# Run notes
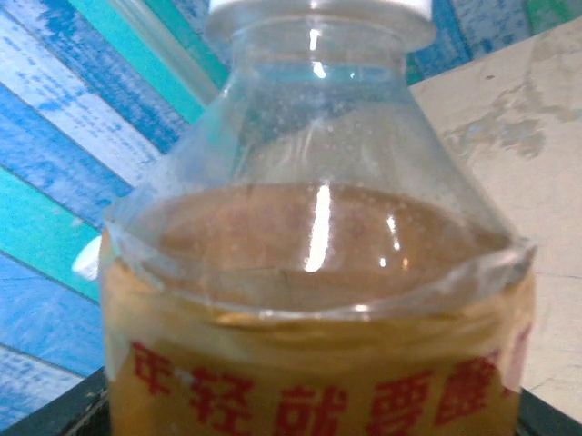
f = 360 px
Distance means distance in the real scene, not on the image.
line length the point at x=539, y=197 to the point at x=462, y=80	0.24m
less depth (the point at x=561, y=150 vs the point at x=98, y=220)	the point at x=561, y=150
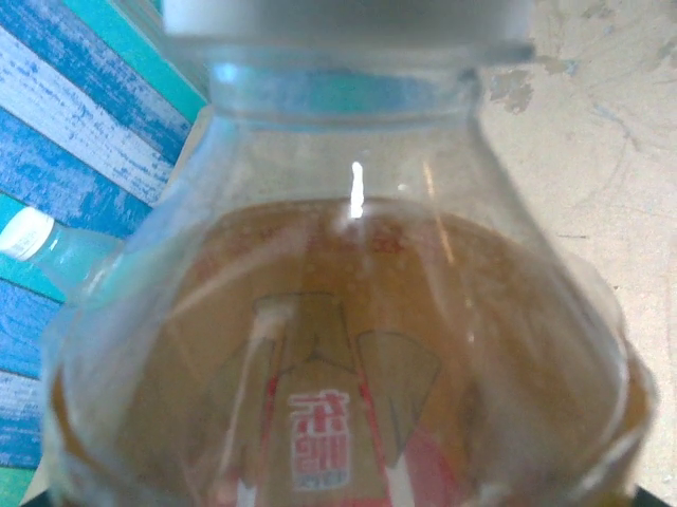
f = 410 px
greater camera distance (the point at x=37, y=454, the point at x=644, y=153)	the point at x=37, y=454
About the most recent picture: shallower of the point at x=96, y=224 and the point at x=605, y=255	the point at x=605, y=255
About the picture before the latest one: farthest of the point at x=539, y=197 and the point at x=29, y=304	the point at x=29, y=304
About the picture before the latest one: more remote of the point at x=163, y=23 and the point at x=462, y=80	the point at x=163, y=23
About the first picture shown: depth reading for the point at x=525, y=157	0.35m
